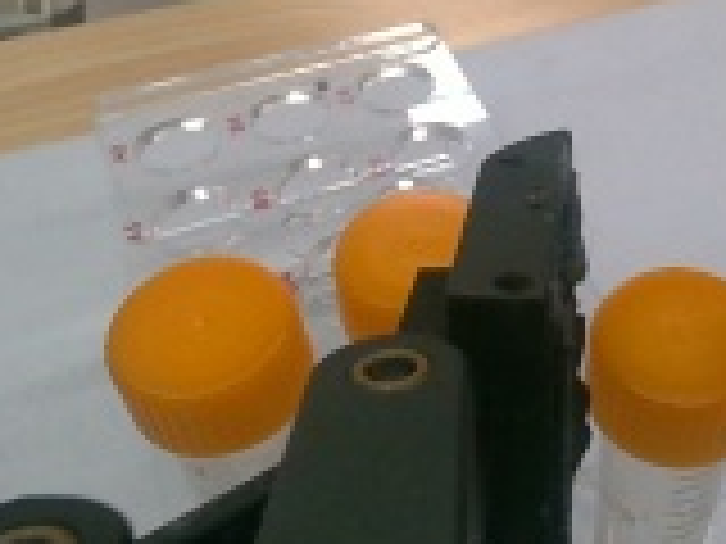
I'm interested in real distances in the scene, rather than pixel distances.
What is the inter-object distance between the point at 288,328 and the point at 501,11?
12.19 inches

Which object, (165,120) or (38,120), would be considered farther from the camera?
(38,120)

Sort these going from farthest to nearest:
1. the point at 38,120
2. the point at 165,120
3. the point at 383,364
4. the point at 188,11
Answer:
the point at 188,11 > the point at 38,120 > the point at 165,120 > the point at 383,364

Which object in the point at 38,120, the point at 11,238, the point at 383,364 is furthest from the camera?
the point at 38,120

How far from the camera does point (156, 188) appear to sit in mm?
211

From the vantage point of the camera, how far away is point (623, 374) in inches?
3.51

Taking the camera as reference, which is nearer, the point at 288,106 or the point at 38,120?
the point at 288,106

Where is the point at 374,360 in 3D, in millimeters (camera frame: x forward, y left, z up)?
(73, -1, -6)

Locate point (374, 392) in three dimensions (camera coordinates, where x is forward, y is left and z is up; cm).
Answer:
(6.9, -0.1, -0.8)

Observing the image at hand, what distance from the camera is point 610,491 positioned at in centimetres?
10.4

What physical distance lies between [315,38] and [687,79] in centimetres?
15.2

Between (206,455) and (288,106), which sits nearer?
(206,455)

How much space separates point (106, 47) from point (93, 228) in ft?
0.424

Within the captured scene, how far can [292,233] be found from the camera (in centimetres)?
19.7

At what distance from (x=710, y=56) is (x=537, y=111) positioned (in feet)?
0.222

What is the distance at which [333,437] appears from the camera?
0.213ft

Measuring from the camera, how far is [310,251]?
0.194 m

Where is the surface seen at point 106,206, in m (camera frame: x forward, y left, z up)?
(0.317, 0.074, 0.020)

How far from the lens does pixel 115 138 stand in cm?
22.2

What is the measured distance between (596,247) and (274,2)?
0.206 m

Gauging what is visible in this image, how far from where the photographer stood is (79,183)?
326mm

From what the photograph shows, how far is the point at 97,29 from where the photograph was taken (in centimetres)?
42.4
